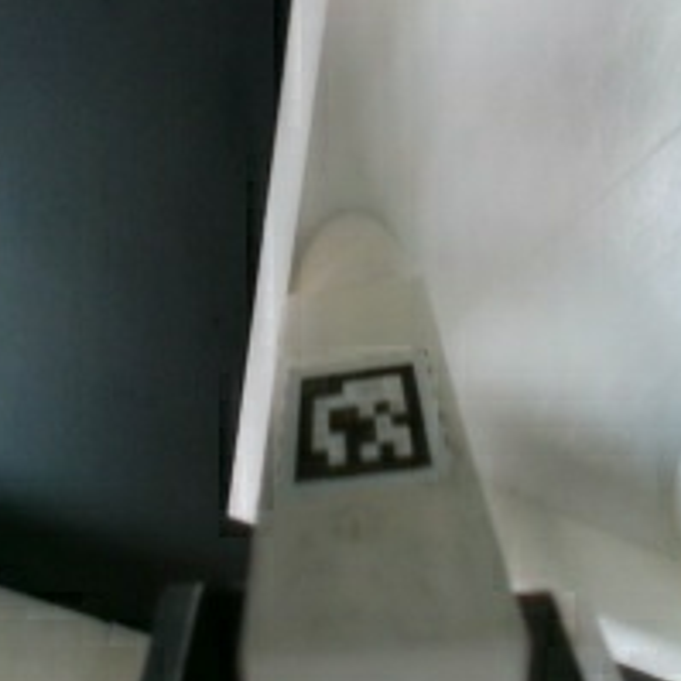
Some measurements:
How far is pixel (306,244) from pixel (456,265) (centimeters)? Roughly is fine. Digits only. 4
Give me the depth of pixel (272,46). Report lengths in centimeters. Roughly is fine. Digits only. 13
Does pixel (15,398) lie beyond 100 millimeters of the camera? yes
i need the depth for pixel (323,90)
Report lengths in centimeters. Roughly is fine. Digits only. 13
